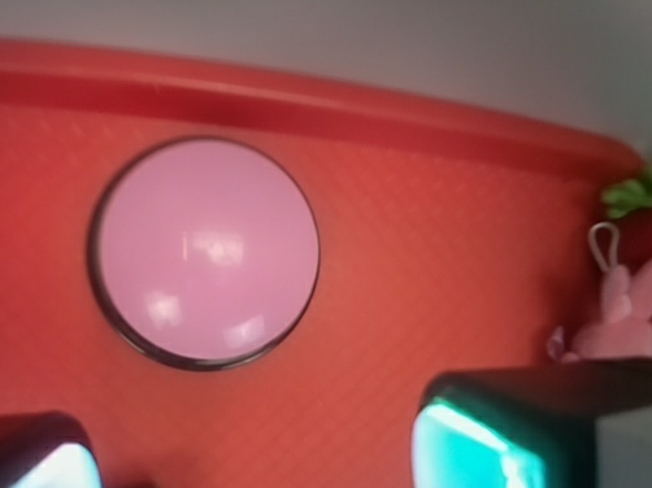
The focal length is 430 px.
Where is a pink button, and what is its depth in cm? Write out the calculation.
Pixel: (204, 240)
Endpoints: (91, 253), (318, 253)
Apparent size = 318 - 91 = 227 px
Physical size ≈ 7.3 cm
Depth = focal length * physical size / apparent size = 430 * 7.3 / 227 = 13.8 cm
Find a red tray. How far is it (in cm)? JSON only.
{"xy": [456, 209], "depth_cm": 19.0}
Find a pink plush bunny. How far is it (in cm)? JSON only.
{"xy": [624, 332], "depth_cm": 17.2}
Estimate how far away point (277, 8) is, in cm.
13.1
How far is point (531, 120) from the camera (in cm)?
18.0
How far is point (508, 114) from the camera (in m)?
0.18
